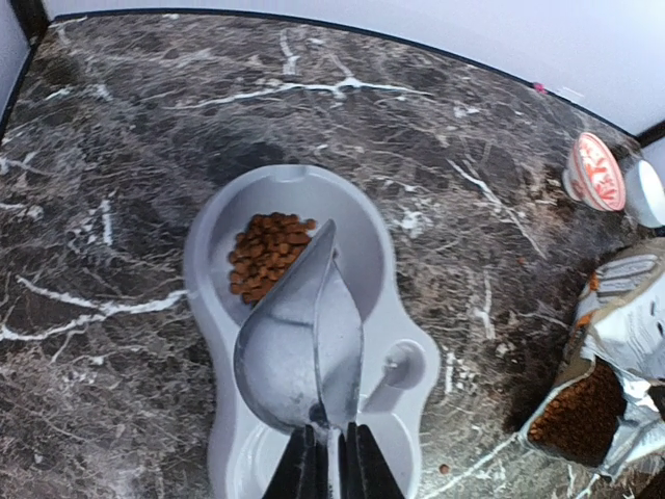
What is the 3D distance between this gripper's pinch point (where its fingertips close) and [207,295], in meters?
0.14

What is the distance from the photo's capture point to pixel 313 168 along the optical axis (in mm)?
252

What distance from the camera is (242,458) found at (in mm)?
191

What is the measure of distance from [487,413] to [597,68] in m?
0.58

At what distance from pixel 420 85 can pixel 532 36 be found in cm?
22.5

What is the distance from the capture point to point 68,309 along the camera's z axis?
0.732ft

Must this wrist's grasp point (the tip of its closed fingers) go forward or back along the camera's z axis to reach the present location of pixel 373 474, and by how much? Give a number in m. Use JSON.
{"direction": "back", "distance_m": 0.027}

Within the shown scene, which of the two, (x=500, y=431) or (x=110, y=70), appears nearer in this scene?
(x=110, y=70)

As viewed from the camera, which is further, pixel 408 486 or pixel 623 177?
pixel 623 177

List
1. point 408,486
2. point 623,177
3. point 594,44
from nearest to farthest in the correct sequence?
point 408,486, point 594,44, point 623,177

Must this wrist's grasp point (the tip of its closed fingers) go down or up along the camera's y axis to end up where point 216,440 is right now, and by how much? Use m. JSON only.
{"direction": "down", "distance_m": 0.077}

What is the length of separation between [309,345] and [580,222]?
0.48m

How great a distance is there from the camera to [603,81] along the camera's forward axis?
1.519ft

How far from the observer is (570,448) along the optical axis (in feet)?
0.89

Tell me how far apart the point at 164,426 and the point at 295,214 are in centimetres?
19.5

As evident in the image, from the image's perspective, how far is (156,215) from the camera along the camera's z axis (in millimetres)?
261

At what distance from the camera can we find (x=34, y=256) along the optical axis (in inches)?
8.77

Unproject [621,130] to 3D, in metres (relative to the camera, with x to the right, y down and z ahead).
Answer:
(0.700, -0.282, 0.599)

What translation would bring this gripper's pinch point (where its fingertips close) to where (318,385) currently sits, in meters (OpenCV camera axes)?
(-0.004, -0.017, 0.001)

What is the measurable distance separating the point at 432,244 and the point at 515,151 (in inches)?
7.97

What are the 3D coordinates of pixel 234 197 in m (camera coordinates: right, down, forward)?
(-0.060, -0.036, 0.234)

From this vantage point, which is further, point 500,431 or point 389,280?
point 500,431

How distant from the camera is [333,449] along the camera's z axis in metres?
0.08

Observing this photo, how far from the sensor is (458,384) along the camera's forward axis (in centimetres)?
29.8

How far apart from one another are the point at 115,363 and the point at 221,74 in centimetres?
27.4

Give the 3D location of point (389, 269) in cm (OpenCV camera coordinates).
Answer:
(4.6, 1.3, 24.9)

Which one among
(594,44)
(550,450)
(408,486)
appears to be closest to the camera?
(408,486)
